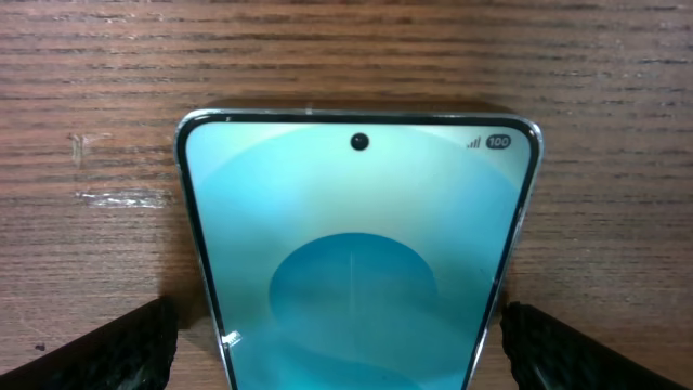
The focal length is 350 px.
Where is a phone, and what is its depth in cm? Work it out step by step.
Location: (357, 206)
Endpoints: (197, 247), (511, 247)
Size in the image = 511 - 197 = 314 px
True size: about 7.0 cm
Distance = focal length * true size / size in the image = 350 * 7.0 / 314 = 7.8 cm
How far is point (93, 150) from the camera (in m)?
0.074
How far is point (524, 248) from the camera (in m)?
0.091
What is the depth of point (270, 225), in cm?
7.5
